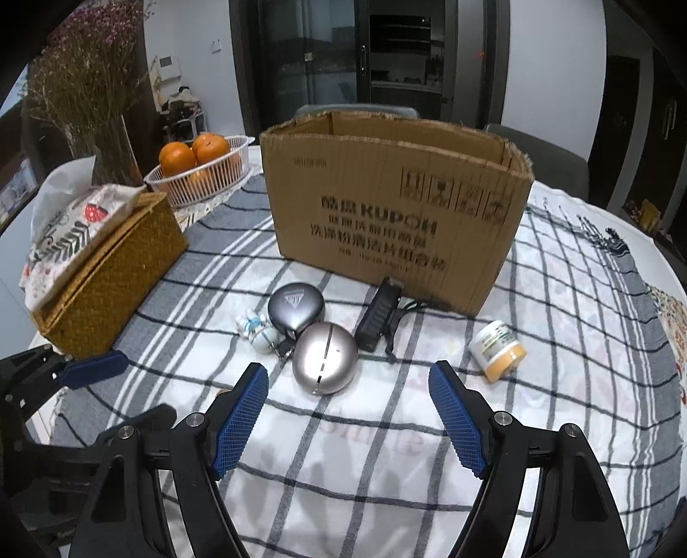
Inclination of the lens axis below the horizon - 45°
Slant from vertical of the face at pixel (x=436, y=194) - 1°
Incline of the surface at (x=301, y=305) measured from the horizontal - 10°
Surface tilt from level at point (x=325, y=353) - 5°
